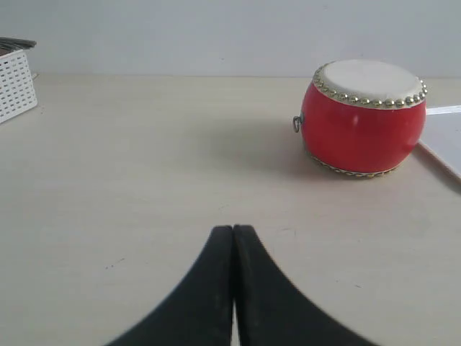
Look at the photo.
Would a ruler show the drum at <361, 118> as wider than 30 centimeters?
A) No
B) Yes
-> A
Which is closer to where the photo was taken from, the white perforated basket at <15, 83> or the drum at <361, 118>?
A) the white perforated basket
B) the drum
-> B
